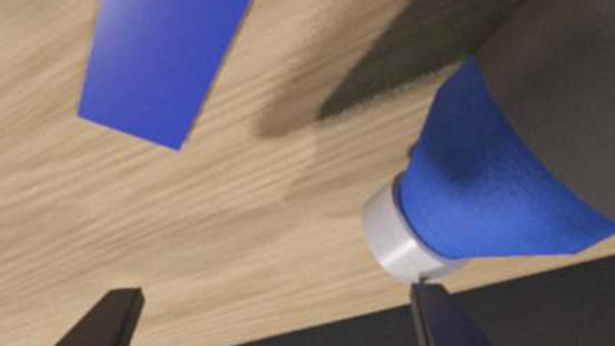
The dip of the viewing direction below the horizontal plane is 41 deg.
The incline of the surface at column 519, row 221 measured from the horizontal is 22 deg.
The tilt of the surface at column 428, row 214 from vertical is 35 deg.
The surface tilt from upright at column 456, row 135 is 18 deg.
